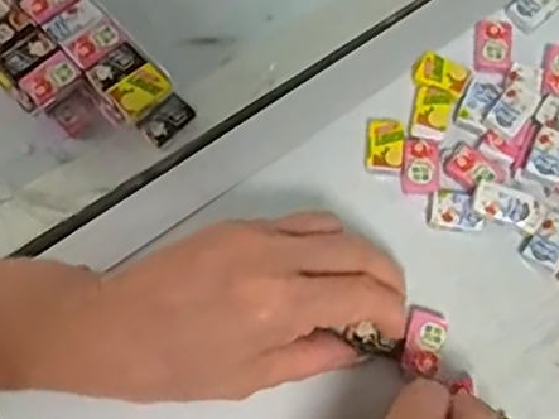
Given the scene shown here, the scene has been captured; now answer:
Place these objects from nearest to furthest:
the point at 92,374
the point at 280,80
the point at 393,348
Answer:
1. the point at 92,374
2. the point at 393,348
3. the point at 280,80

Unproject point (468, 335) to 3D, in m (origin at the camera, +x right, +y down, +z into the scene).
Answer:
(0.085, 0.056, 0.344)

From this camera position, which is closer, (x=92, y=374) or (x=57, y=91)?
(x=92, y=374)

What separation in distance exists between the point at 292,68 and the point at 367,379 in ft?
0.516

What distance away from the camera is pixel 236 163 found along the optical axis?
14.69 inches

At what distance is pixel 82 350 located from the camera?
10.97 inches

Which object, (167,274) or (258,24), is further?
(258,24)

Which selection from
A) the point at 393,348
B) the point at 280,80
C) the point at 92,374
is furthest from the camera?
the point at 280,80

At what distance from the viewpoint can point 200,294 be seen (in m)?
0.285

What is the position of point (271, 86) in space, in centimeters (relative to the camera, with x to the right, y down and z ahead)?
(-0.4, -6.2, 38.8)

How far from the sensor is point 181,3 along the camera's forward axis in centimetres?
40.3

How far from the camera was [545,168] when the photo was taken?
35.2cm

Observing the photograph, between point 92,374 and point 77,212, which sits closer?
point 92,374

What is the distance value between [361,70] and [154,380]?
7.56 inches

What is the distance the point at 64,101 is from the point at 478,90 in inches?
7.82

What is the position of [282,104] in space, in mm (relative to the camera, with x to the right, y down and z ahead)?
(1, -52, 383)

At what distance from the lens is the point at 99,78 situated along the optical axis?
1.170ft

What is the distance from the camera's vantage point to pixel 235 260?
290mm

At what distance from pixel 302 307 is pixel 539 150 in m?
0.148

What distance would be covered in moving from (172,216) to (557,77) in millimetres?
199

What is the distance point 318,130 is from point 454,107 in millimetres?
67

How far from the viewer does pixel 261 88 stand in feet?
1.270

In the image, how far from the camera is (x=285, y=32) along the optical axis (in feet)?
1.303
